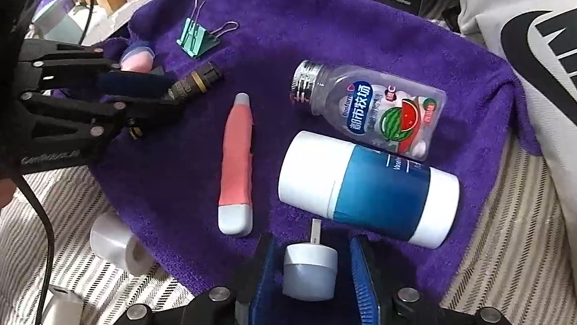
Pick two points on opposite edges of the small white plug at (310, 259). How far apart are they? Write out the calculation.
True size ≈ 2.2 cm
Endpoints: (284, 258), (337, 261)
Apparent size = √((337 - 284)² + (261 - 258)²) = 53 px
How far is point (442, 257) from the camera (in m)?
0.098
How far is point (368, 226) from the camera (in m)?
0.112
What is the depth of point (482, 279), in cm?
12.1
